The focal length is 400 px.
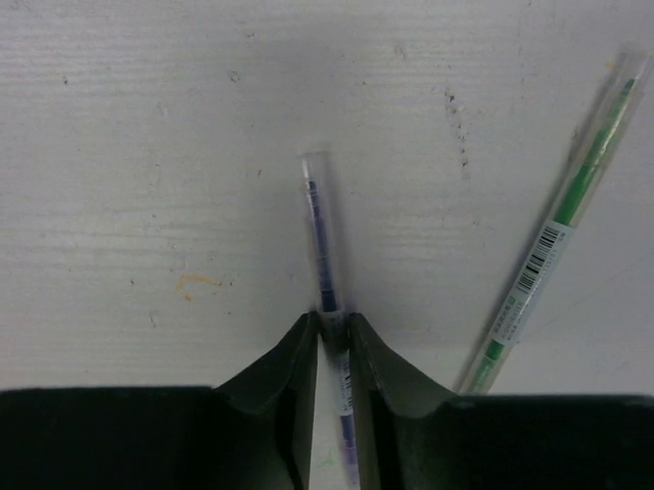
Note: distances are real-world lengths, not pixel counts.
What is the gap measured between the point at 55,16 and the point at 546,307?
0.185 metres

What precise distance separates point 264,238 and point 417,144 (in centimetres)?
5.9

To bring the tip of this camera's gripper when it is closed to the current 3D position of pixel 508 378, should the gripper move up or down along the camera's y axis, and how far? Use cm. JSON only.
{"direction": "down", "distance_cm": 3.5}

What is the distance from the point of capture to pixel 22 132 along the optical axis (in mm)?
122

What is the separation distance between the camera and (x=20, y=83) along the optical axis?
117mm

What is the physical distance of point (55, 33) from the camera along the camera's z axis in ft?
0.368

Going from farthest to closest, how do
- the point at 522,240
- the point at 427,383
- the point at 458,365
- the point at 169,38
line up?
the point at 458,365 > the point at 522,240 > the point at 169,38 > the point at 427,383

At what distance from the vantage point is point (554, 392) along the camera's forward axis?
16.9 centimetres

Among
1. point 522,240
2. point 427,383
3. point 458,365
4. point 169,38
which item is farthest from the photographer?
point 458,365

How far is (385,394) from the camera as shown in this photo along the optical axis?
7.3 centimetres

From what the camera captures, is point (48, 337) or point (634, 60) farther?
point (48, 337)

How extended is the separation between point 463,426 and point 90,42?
0.136 metres

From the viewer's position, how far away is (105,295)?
5.71 inches

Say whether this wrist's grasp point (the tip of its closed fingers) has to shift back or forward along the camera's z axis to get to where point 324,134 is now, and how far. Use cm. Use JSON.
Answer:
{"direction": "back", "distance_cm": 2.4}

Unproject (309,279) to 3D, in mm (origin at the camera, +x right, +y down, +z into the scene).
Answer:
(-9, 10, 145)

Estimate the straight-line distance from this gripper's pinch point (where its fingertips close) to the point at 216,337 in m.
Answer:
0.047

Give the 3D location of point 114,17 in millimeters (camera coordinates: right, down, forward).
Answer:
(-62, -65, 111)

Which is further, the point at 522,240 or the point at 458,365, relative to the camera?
the point at 458,365

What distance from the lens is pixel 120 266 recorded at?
0.141 metres

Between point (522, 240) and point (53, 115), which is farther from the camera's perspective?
point (522, 240)

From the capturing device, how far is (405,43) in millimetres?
116

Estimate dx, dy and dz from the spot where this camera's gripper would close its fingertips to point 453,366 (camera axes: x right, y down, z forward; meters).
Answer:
(0.049, 0.029, 0.013)

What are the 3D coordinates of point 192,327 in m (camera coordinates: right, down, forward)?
(-0.054, 0.029, 0.151)

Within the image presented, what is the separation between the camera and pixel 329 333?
0.149 metres

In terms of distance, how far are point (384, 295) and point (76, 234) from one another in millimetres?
109

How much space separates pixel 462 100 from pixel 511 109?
16 millimetres

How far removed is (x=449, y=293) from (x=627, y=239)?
0.216ft
